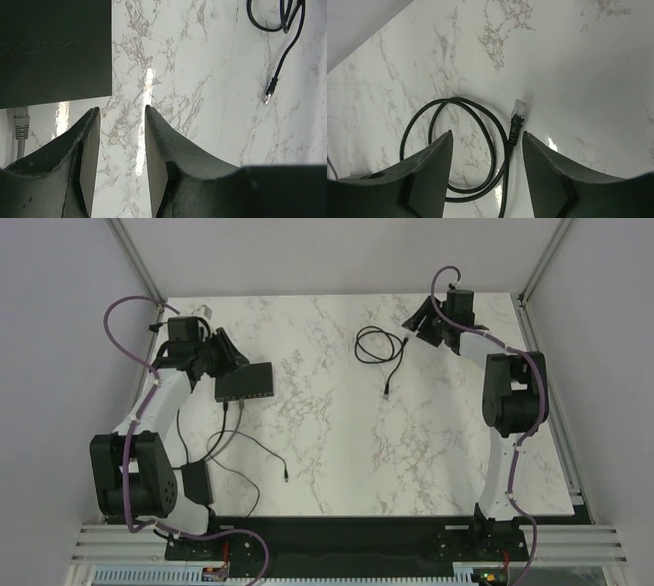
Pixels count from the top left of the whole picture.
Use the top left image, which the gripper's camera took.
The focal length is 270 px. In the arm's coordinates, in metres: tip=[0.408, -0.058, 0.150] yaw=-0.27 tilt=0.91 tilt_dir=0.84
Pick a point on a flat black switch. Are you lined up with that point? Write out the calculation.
Flat black switch: at (9, 44)
Going straight down, the gripper lands at: (60, 90)
Offset right in the picture ≈ -0.042 m
Offset up in the picture ≈ 0.040 m
Picture right, in the arm's axes = (cos(yaw), sin(yaw)) = (cos(-0.27), sin(-0.27)) = (0.964, -0.267)
Picture up, in the arm's axes = (-sin(yaw), cos(yaw)) = (0.267, 0.964)
Move = offset right * picture right + offset up * picture up = -0.042 * (0.964, -0.267) + 0.040 * (0.267, 0.964) = (-0.030, 0.050) m
Target = tip + move = (0.408, -0.058) + (-0.030, 0.050) = (0.378, -0.008) m
Distance to move = sqrt((-0.030)^2 + 0.050^2) = 0.058 m
Lined up (within 0.02 m)? 0.058 >= 0.02, so no
